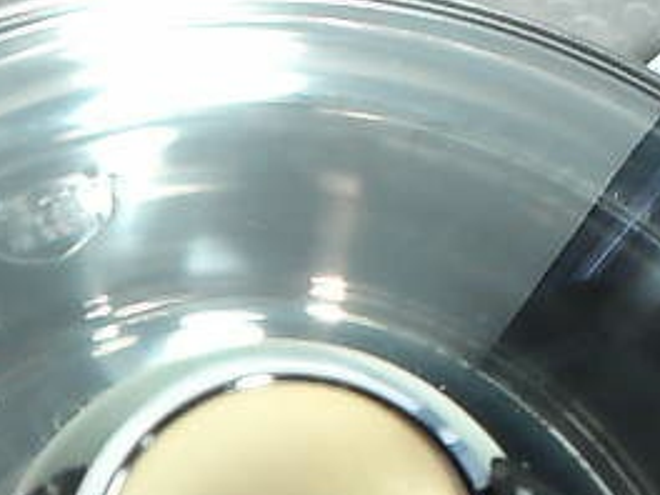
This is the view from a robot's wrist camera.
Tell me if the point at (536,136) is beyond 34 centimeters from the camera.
Nope

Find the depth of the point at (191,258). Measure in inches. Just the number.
8.8

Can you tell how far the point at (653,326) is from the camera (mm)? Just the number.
212

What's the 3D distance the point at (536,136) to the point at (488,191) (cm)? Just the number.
1.3

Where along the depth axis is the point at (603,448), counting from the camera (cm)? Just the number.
21.8

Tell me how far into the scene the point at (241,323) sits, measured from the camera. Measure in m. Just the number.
0.230

